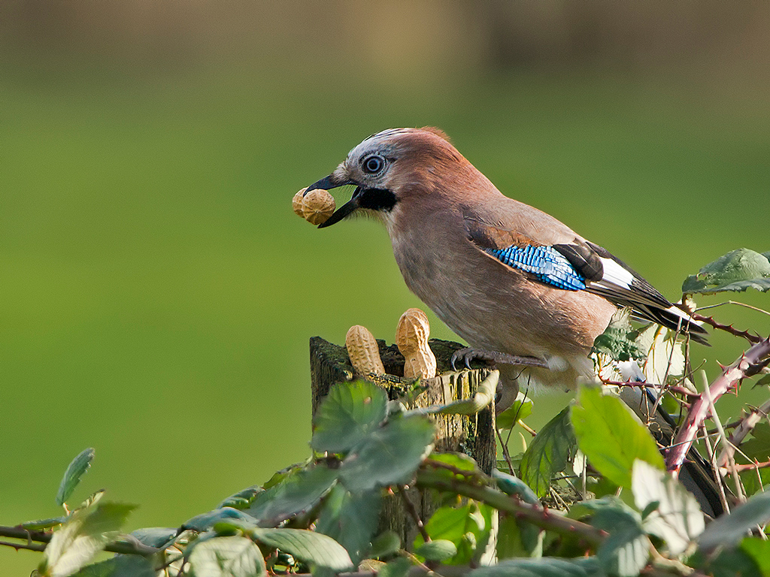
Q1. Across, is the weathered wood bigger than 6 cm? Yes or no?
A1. yes

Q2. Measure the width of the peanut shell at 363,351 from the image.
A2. 1.5 cm wide.

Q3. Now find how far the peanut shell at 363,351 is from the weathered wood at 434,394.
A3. Just about 6.3 cm.

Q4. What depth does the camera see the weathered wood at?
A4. It's roughly 64.2 cm from the lens.

